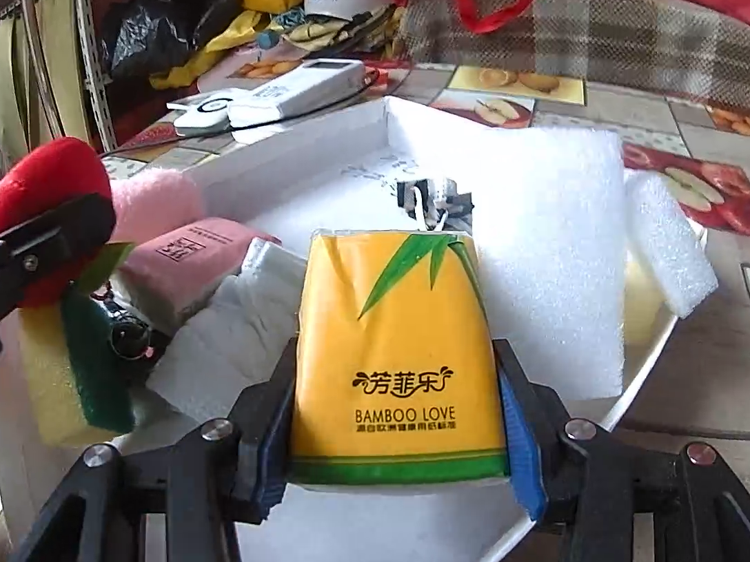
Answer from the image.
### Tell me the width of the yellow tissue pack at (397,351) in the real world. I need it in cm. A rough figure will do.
5 cm

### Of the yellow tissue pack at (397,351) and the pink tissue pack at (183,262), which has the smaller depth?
the yellow tissue pack

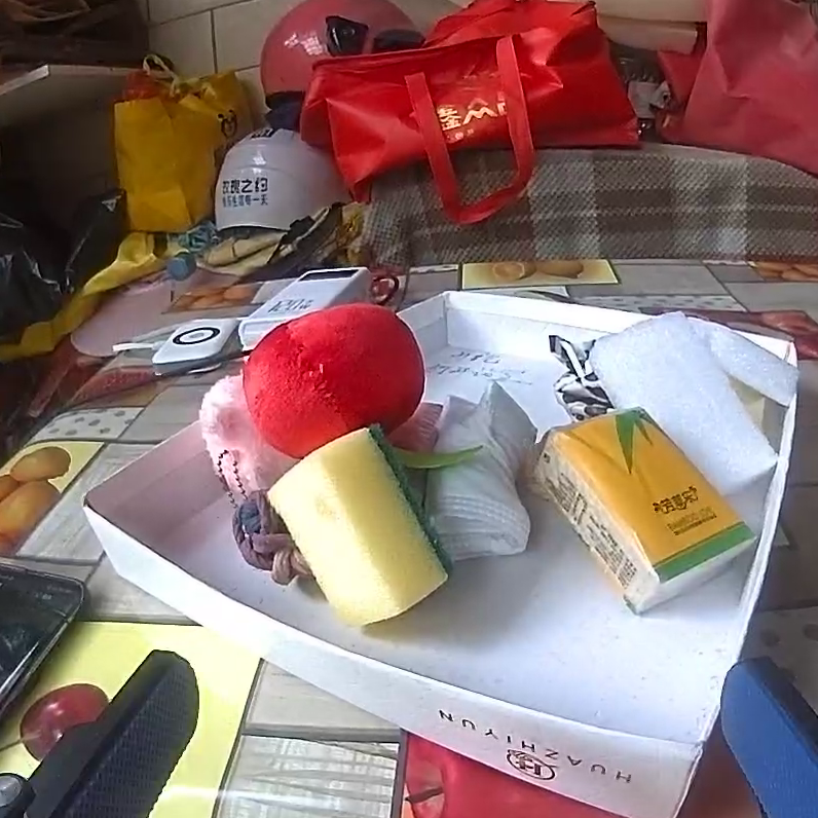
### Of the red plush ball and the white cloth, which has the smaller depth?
the red plush ball

